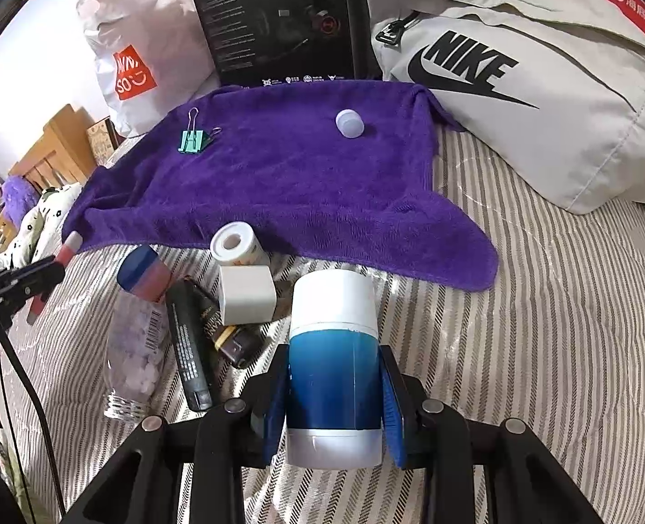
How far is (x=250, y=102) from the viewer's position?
298mm

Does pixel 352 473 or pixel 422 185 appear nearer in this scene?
pixel 352 473

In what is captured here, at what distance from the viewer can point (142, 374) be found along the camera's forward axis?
0.444 feet

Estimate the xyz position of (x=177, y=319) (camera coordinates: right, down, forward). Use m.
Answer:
(-0.087, 0.033, 0.148)

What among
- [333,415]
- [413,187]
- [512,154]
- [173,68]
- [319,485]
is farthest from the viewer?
[173,68]

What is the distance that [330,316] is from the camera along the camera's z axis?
97mm

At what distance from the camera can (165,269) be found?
0.18m

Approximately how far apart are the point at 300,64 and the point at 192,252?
291 millimetres

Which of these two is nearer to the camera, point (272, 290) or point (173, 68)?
point (272, 290)

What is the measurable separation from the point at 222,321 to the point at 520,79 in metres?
0.27

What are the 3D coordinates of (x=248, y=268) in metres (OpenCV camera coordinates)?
(-0.041, 0.003, 0.152)

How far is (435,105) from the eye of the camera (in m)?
0.23

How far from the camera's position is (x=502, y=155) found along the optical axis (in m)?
0.20

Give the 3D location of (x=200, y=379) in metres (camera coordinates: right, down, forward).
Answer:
(-0.067, 0.062, 0.131)

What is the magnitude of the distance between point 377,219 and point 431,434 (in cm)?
10.4

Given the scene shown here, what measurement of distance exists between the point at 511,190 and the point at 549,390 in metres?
0.16

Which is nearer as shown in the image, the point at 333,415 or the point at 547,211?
the point at 333,415

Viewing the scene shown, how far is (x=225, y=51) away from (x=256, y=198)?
0.944 feet

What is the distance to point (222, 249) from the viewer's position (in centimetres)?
15.7

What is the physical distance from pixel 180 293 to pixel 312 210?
9.4 cm

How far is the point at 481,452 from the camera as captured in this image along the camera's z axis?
5.5 centimetres

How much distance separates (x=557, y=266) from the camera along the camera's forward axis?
0.15 m

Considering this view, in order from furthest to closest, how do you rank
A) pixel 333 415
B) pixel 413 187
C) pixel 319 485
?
1. pixel 413 187
2. pixel 319 485
3. pixel 333 415
